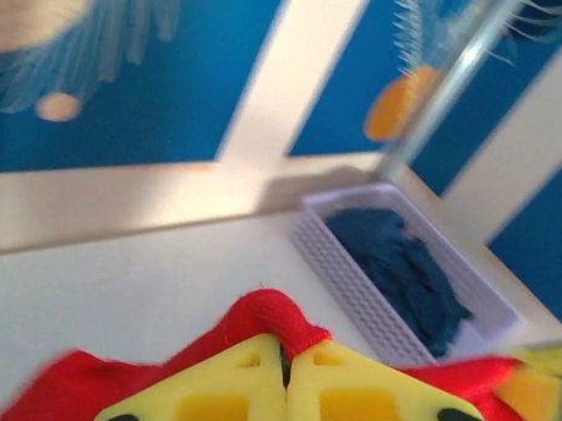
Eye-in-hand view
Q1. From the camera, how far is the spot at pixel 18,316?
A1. It's 54.2 cm away.

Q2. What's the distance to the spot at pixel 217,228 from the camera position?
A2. 77.5 cm.

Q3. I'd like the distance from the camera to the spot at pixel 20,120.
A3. Somewhere near 47.6 cm.

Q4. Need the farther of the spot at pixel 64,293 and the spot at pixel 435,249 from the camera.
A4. The spot at pixel 435,249 is the farther one.

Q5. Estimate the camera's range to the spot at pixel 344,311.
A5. The depth is 75.7 cm.

